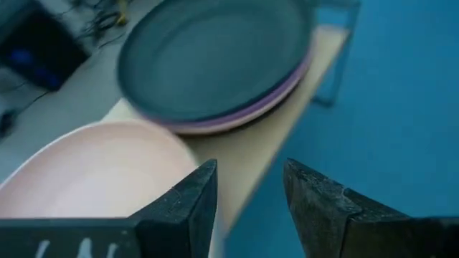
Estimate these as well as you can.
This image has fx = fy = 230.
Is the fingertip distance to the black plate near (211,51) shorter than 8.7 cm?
No.
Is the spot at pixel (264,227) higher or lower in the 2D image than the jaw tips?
Lower.
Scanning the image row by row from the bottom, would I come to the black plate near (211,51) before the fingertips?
No.
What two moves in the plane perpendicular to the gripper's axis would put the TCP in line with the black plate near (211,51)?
Left by 3.2 cm, up by 5.2 cm.
